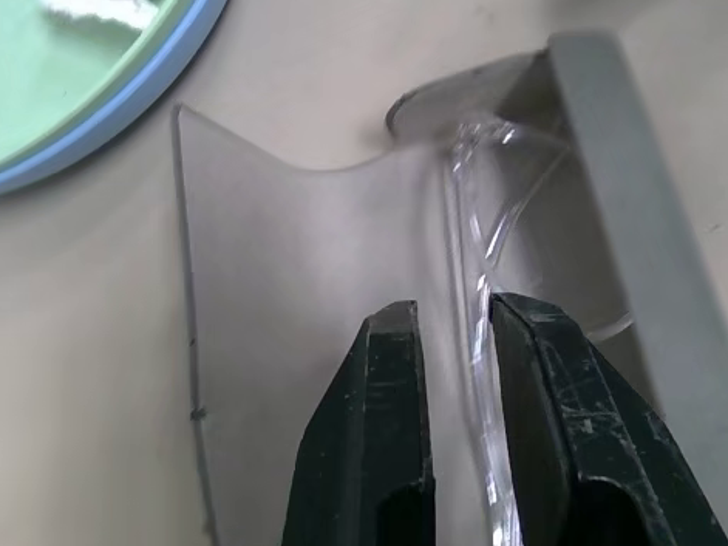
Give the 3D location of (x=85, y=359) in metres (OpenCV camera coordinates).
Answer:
(-0.082, 0.026, 0.186)

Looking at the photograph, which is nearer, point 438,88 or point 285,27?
point 438,88

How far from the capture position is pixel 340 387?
0.078m

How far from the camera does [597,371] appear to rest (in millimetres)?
74

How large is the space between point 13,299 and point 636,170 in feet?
0.612

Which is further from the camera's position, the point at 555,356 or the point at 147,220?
the point at 147,220

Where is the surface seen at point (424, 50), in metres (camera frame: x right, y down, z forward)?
(0.018, -0.066, 0.178)

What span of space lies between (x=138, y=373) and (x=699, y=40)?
17.9 cm

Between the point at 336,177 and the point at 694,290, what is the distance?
0.098 meters

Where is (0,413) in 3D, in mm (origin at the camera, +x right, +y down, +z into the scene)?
(-109, 42, 190)

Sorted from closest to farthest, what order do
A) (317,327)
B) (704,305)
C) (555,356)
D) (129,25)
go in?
(555,356) < (704,305) < (317,327) < (129,25)

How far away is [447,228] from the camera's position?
149mm

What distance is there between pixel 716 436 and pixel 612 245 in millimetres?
39

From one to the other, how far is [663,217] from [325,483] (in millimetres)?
91

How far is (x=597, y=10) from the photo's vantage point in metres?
0.164

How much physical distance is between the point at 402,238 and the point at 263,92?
0.071m

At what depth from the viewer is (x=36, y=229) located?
202mm

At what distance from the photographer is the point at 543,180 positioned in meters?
0.150

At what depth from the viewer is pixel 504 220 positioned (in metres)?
0.147

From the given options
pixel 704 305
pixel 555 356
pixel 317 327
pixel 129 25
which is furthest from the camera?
pixel 129 25

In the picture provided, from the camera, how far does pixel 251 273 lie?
0.486 feet

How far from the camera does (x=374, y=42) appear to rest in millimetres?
183

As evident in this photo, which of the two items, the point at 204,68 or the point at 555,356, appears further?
the point at 204,68
